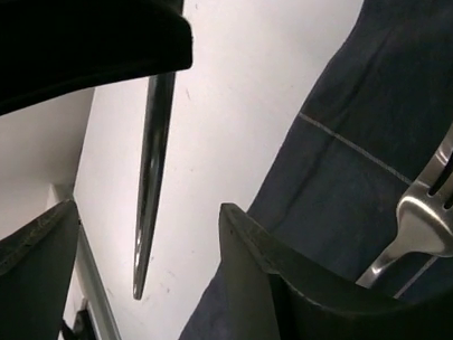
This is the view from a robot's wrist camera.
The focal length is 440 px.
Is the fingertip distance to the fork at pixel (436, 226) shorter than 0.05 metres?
No
